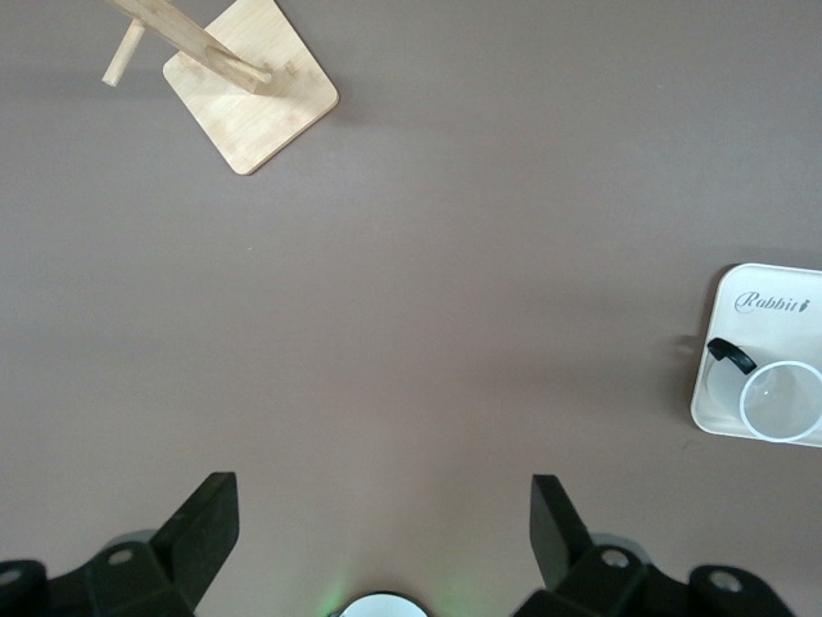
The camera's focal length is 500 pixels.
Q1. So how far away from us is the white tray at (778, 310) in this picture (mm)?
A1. 612 millimeters

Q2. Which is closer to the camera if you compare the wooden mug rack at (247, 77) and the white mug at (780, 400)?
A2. The wooden mug rack

